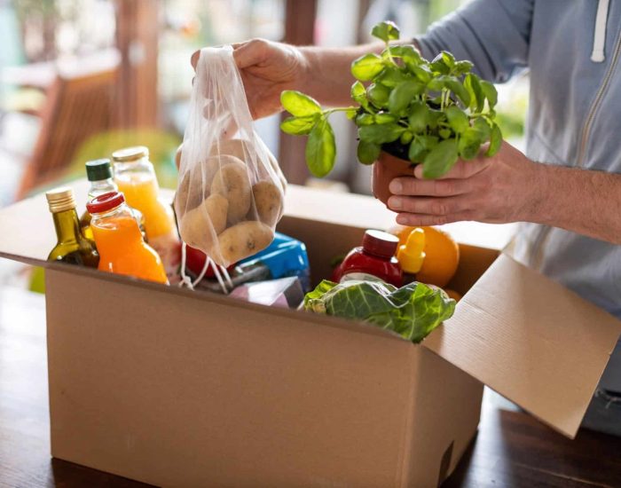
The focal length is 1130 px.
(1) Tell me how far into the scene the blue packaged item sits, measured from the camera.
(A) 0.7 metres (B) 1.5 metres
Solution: B
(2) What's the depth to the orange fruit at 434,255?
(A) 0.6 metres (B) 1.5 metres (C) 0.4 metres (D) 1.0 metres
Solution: B
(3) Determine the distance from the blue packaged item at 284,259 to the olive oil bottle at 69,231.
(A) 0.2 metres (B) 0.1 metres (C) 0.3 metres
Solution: C
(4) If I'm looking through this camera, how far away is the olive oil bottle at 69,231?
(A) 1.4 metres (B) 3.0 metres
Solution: A
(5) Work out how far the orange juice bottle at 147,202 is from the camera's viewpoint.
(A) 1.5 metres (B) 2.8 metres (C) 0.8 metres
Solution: A
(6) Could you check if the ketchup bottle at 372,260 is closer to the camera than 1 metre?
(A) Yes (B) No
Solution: B
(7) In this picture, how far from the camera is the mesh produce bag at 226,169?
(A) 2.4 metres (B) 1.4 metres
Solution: B
